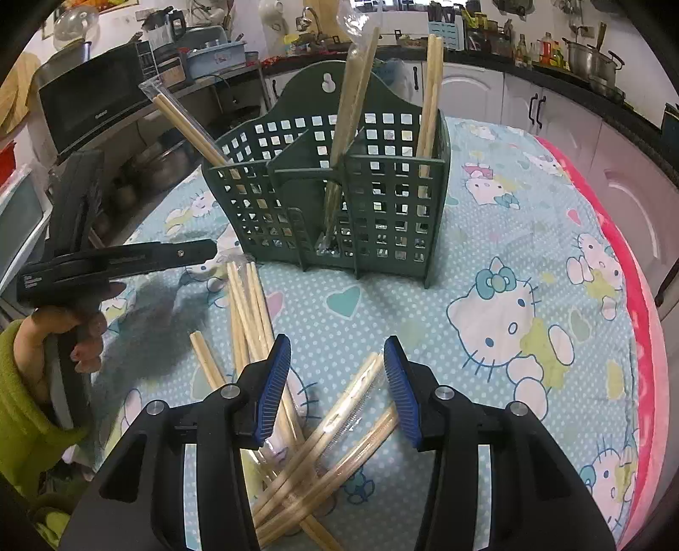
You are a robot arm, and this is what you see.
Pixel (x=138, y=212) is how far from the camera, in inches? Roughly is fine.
29 inches
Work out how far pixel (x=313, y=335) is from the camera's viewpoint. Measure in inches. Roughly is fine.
7 inches
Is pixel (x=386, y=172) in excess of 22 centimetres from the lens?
no
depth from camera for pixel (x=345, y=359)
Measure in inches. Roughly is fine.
7 inches
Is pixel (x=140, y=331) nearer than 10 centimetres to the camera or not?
no
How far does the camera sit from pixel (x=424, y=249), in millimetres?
181 millimetres
